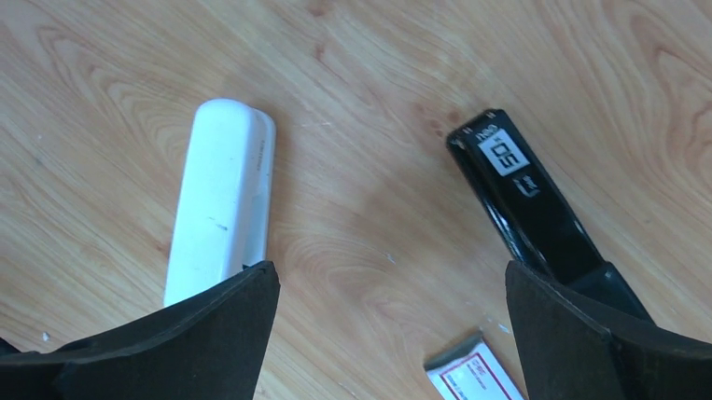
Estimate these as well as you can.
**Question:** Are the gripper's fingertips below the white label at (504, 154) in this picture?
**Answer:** yes

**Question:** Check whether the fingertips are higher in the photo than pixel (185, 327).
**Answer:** yes

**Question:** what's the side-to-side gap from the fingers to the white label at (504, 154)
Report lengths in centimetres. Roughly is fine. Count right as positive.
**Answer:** 6

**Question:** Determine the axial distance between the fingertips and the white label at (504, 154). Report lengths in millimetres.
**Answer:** 56

